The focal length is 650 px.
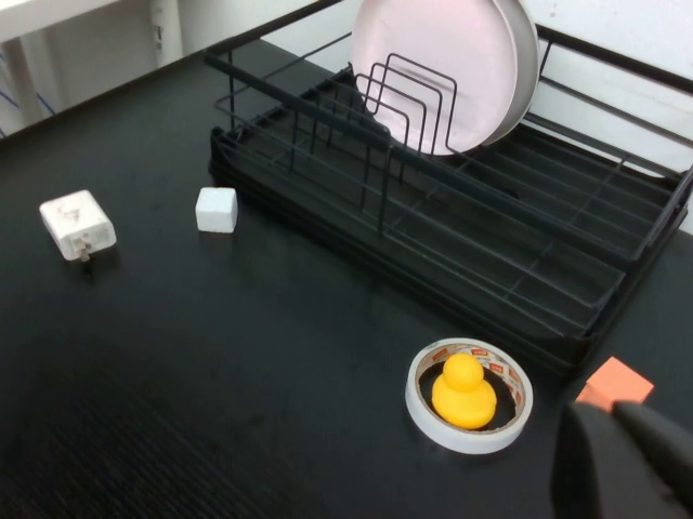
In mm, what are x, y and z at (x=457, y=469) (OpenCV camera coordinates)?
(83, 145, 486)

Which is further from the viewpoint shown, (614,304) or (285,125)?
(285,125)

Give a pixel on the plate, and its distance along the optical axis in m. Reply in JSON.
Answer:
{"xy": [433, 65], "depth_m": 0.702}

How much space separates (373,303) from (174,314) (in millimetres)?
174

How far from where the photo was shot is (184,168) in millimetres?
700

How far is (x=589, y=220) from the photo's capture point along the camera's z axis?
693mm

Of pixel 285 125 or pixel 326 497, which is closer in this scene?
pixel 326 497

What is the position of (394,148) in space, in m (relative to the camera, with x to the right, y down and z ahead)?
(0.040, -0.100, 0.523)

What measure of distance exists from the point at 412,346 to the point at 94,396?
0.256 m

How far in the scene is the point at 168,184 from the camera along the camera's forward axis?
680 mm

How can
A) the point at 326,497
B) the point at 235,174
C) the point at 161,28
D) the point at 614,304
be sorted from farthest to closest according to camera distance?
1. the point at 161,28
2. the point at 235,174
3. the point at 614,304
4. the point at 326,497

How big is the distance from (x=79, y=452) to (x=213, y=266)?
203mm

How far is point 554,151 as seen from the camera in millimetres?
773

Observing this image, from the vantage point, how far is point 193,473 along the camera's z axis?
1.524ft

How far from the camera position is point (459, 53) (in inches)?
26.78

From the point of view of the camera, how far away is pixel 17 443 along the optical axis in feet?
1.536

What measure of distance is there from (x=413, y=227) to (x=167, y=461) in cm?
32.5

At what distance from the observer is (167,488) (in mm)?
455
